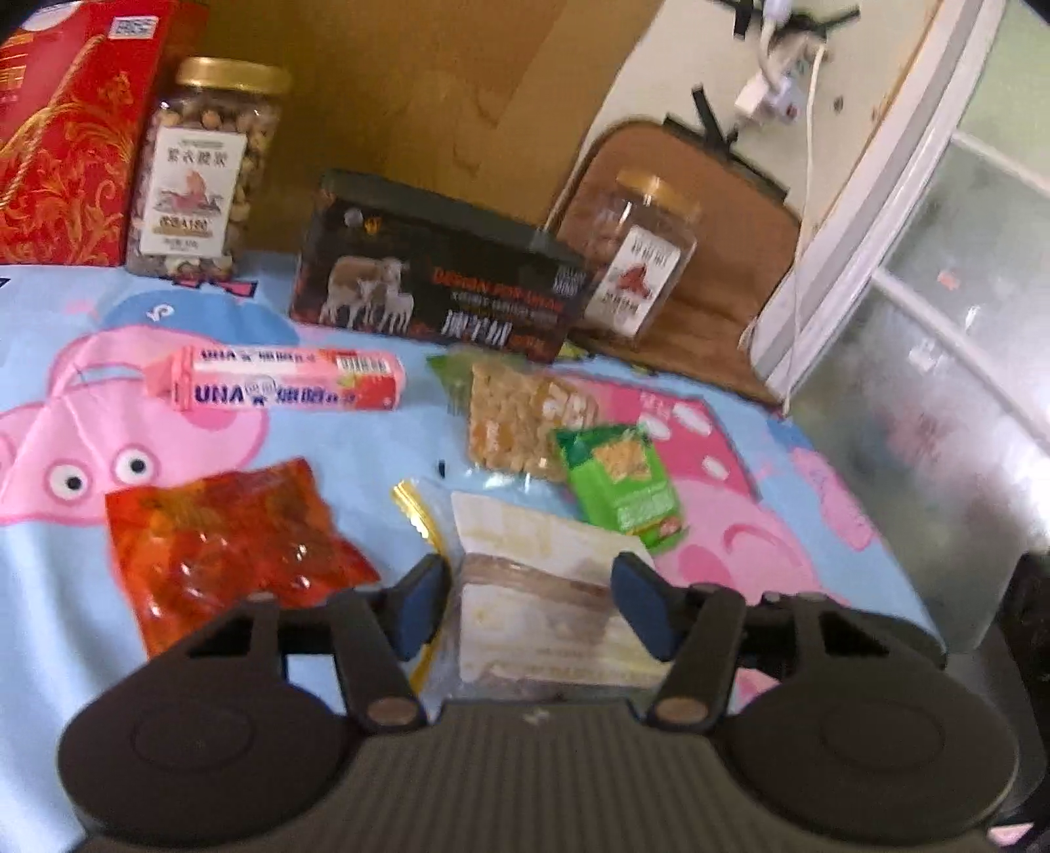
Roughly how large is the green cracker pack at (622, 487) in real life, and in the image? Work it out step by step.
Physical span ≈ 7.0 cm
Endpoints: (594, 427), (652, 551)
Apparent span = √((652 − 594)² + (551 − 427)²) = 137 px
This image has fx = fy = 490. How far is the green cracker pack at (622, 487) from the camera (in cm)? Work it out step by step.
Distance from the camera = focal length × physical span / apparent span = 490 × 7.0 / 137 = 25.0 cm
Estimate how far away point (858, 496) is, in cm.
54.1
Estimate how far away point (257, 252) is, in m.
0.322
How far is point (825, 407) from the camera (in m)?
0.596
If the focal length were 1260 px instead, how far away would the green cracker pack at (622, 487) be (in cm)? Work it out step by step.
Distance from the camera = focal length × physical span / apparent span = 1260 × 7.0 / 137 = 64.4 cm
